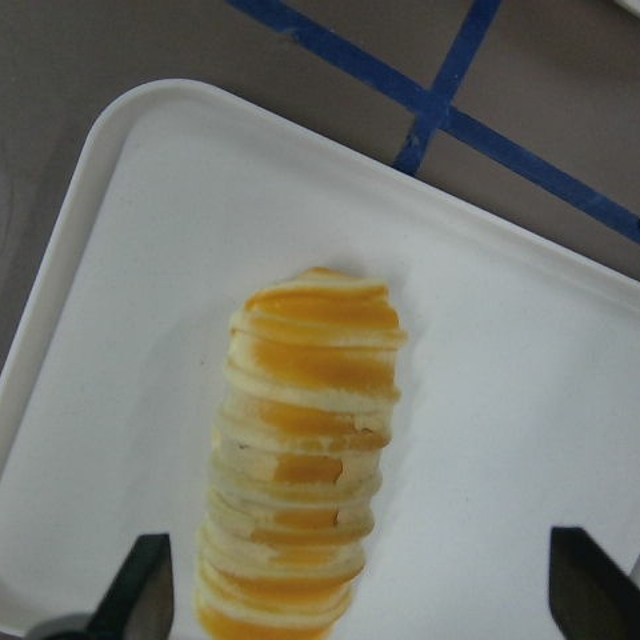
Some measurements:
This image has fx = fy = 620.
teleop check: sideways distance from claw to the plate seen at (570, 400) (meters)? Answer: 0.102 m to the right.
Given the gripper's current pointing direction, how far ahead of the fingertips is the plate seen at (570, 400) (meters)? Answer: ~0.115 m.
